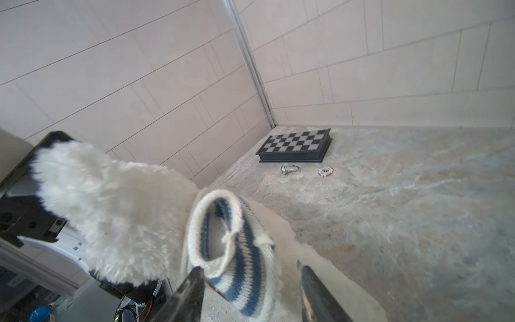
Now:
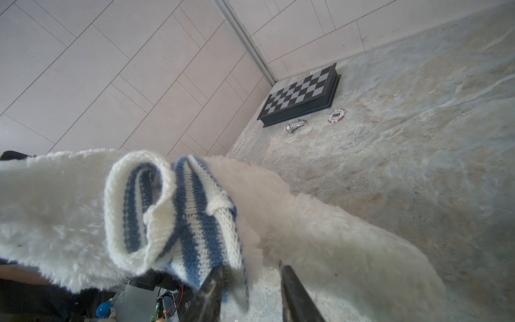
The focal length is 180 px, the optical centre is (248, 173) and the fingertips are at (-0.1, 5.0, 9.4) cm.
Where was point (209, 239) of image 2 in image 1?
[255, 264]
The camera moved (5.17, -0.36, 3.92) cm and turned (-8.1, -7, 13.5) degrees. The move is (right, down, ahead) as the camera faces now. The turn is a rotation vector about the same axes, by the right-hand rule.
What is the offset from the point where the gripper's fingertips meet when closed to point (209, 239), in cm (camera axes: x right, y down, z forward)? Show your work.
In image 1: (255, 264)
Lens distortion: small
Without the rotation = (255, 264) rotated by (8.1, 7, -13.5) degrees = (293, 229)
Parallax in x = 293 − 209 = 84 px
Pixels from centre = 293 − 248 = 45 px
Depth = (focal length × move right − pixels from centre × move ahead) / parallax = (180 × 5.17 − 45 × 3.92) / 84 = (930.6 − 176.4) / 84 = 754.2 / 84 = 9.0 cm
Right of the camera ≈ -1.9 cm
Down from the camera ≈ 3.1 cm
Offset = (right, down, depth) − fingertips = (-1.9, 3.1, 9.0) − (-0.1, 5.0, 9.4) = (-1.8, -1.9, -0.4) cm
Between the fingers? no
